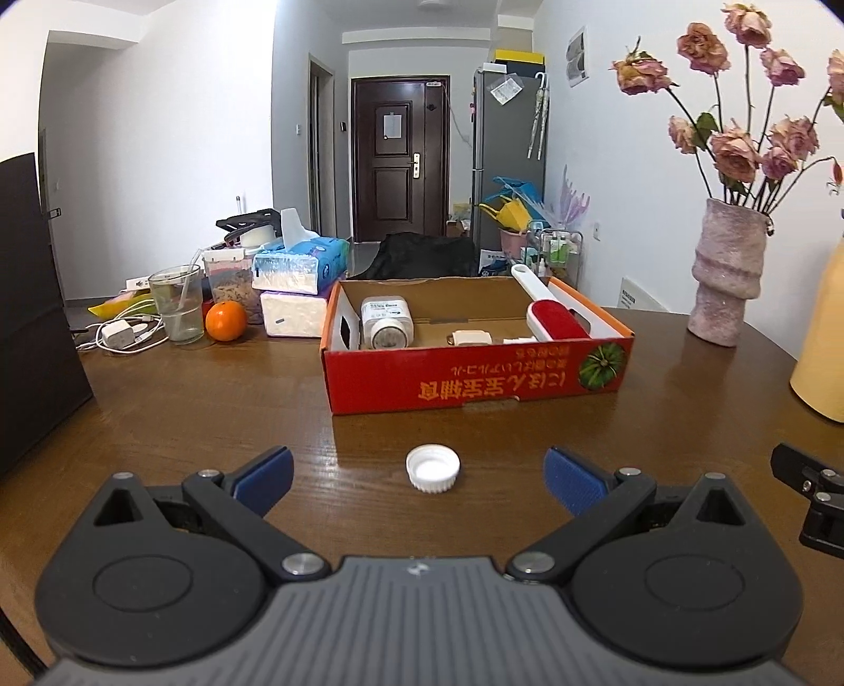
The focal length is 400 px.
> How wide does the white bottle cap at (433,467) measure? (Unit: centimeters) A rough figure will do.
4
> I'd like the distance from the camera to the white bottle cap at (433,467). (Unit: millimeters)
298
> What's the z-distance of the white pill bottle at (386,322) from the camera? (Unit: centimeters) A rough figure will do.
48
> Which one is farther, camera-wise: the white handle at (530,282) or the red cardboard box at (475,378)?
white handle
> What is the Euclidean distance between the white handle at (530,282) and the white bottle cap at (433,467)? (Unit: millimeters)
337
